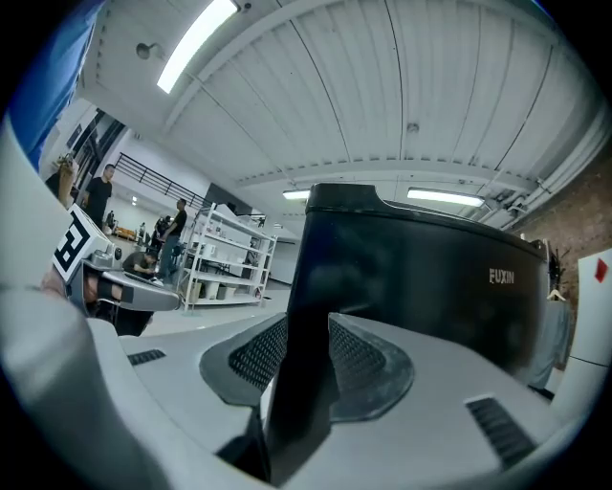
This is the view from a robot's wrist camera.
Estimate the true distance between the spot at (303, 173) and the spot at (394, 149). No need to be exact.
1.4 m
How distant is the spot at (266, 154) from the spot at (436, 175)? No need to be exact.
2.6 m
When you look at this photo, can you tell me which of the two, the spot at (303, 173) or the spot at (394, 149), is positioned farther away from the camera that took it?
the spot at (303, 173)
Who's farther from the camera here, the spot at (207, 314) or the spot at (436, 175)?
the spot at (207, 314)
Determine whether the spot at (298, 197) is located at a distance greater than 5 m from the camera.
no
